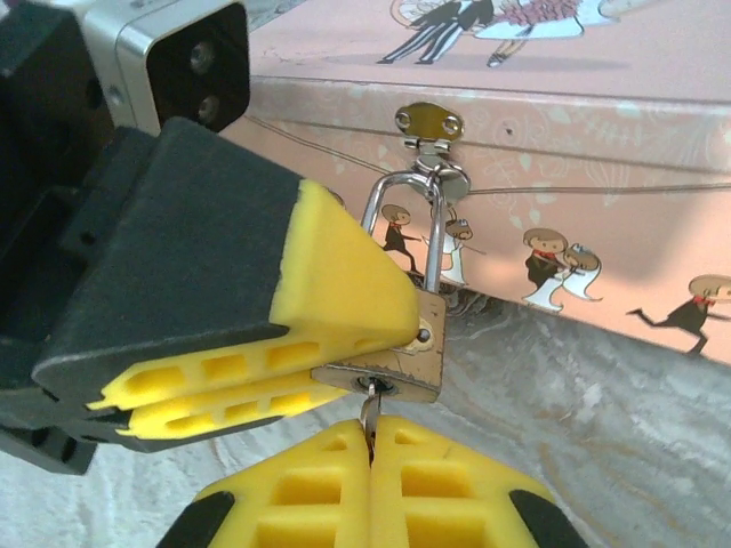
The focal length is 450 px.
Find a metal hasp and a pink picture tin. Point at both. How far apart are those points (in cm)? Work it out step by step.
Metal hasp: at (432, 128), depth ≈ 13.7 cm
Pink picture tin: at (592, 103), depth ≈ 11.0 cm
Offset in the image plane ≈ 3.6 cm
Depth offset = 13.7 − 11.0 = 2.7 cm
Straight-line distance = √(offset in the image plane² + depth offset²) = √(3.6² + 2.7²) = 4.5 cm
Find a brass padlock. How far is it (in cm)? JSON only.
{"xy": [404, 373], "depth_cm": 9.7}
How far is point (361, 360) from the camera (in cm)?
9.8
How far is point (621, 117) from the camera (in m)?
0.108
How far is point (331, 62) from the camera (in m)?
0.164
